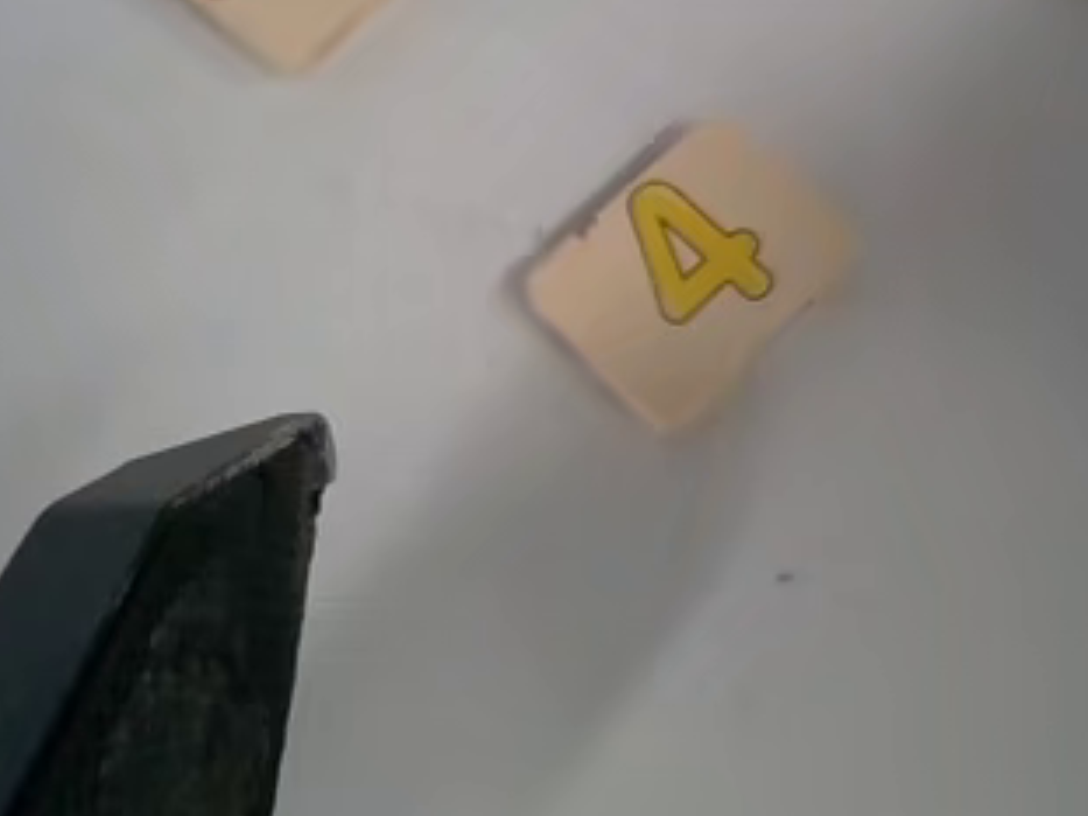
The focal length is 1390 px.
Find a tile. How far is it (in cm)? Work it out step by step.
Position in the image: (673, 285)
Edges: (591, 366), (789, 168)
Span in pixels = √((789 − 591)² + (366 − 168)²) = 280 px
True span ≈ 3.7 cm
Distance from the camera = focal length × true span ÷ span in pixels = 1390 × 3.7 ÷ 280 = 18.4 cm
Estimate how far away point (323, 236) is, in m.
0.170
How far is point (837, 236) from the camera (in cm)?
17.6
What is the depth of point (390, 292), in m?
0.168
